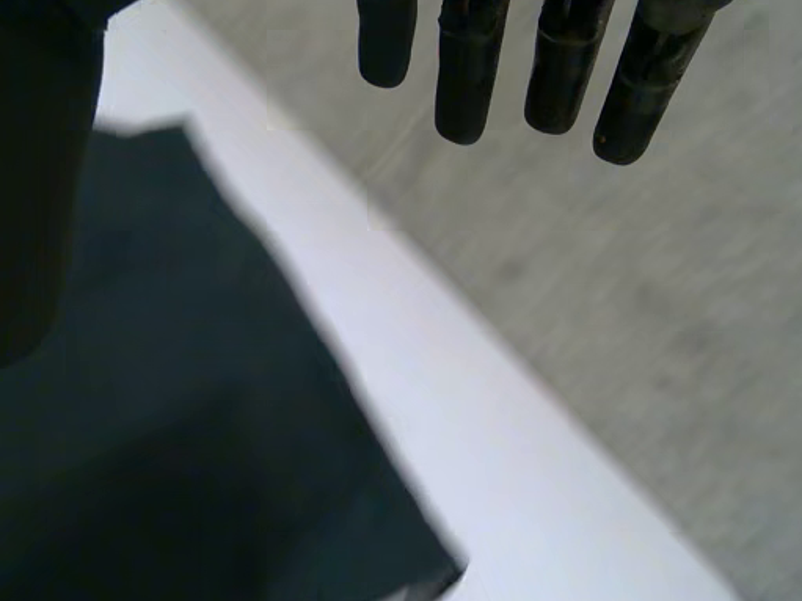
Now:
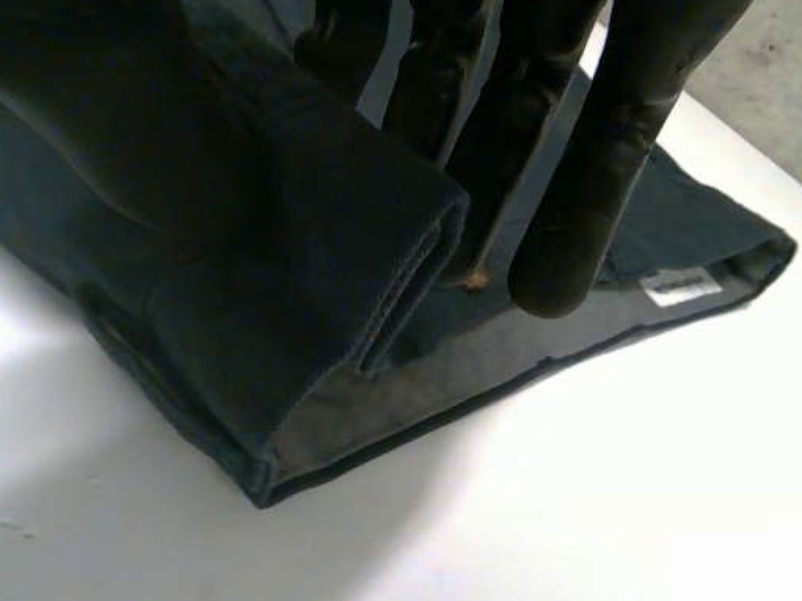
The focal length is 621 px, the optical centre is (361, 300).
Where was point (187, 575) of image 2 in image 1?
out of view
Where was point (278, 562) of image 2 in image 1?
out of view
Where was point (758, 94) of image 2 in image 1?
[508, 303]
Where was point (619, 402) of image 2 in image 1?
out of view
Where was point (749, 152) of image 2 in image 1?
[497, 357]
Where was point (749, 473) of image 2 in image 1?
out of view
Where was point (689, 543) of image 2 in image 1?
out of view
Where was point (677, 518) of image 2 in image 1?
out of view
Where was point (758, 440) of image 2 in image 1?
out of view
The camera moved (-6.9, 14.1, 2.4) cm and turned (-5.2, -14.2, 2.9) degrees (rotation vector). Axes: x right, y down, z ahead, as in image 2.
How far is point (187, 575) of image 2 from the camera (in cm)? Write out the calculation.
In image 1: out of view, so can't triangulate
Depth by eye ≈ 16.4 cm
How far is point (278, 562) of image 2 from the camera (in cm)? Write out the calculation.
In image 1: out of view, so can't triangulate
Depth by eye ≈ 17.4 cm
